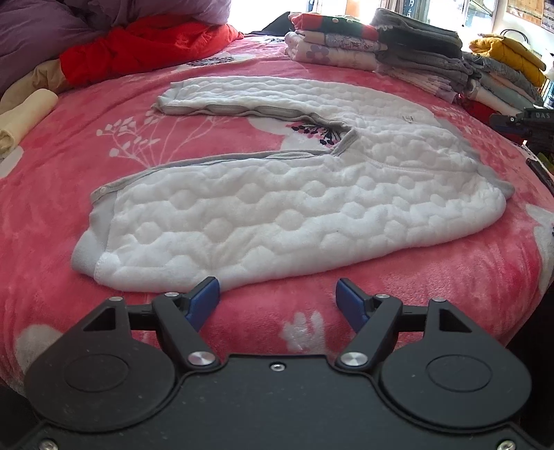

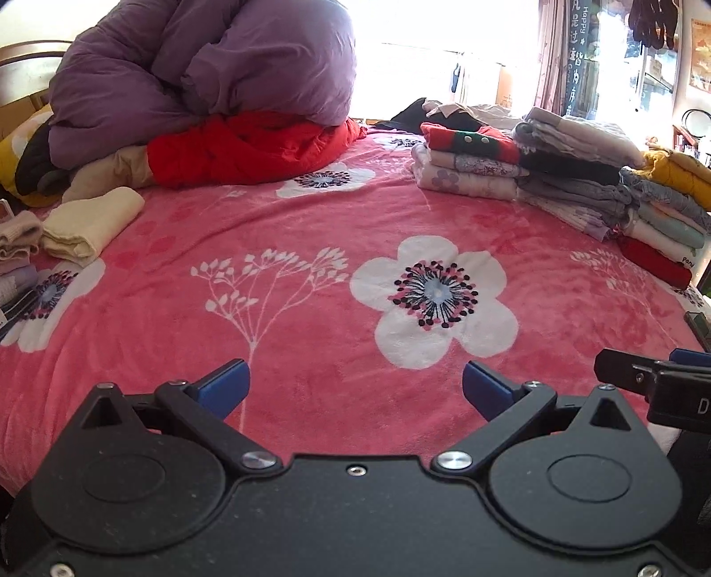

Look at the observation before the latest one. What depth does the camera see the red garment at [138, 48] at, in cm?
roughly 42.1 cm

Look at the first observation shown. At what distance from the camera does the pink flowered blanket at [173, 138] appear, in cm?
roughly 26.4 cm

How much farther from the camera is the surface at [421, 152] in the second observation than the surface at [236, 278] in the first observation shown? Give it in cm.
51.8 cm

